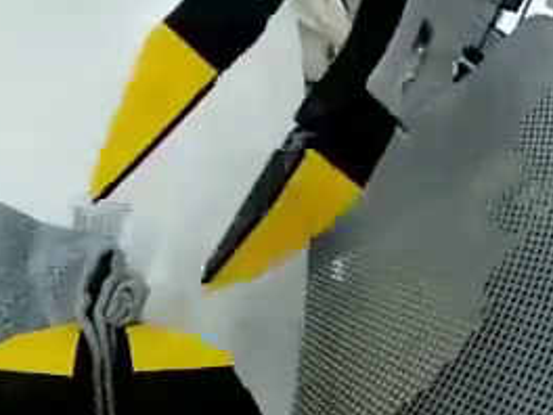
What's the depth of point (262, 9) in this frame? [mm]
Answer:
~109 millimeters.
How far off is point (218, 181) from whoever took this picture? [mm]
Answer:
~260 millimeters.
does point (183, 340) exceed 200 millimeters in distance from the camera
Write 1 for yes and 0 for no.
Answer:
0
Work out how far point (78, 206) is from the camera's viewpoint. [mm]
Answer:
~192 millimeters.
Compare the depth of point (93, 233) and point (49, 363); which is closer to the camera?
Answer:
Point (49, 363).
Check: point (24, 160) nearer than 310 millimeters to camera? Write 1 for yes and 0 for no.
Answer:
1
